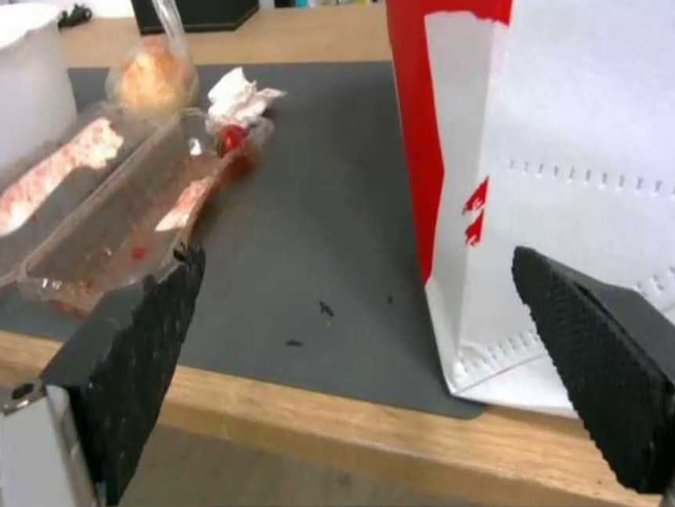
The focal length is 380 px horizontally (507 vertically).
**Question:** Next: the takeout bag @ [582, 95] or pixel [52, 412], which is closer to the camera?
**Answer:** pixel [52, 412]

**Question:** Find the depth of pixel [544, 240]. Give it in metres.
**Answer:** 0.148

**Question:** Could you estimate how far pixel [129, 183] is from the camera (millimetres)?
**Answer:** 320

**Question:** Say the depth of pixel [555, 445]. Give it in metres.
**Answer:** 0.176

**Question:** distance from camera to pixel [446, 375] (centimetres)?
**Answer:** 19.3

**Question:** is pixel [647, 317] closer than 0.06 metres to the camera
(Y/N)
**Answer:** N

